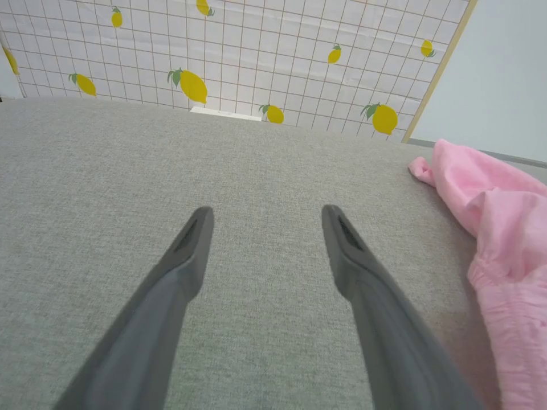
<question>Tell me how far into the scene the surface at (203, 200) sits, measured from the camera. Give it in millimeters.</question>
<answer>221mm</answer>
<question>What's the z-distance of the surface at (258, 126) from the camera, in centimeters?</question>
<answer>36cm</answer>
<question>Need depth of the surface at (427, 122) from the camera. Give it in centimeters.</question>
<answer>105cm</answer>
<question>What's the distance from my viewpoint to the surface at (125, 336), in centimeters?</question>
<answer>6cm</answer>
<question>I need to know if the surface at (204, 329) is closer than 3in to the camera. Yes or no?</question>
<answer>No</answer>
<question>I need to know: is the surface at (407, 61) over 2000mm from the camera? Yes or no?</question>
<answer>No</answer>
